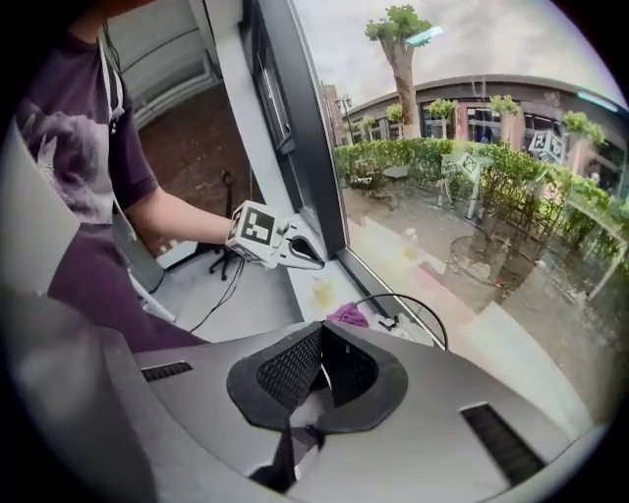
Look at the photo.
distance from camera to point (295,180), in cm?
About 128.0 centimeters.

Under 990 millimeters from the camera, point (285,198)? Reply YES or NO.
NO.

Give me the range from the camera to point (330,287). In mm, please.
About 562 millimeters.

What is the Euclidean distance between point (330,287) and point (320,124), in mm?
About 614 millimeters.

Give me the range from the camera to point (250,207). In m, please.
About 0.217 meters.

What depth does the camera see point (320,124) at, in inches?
About 17.4 inches.

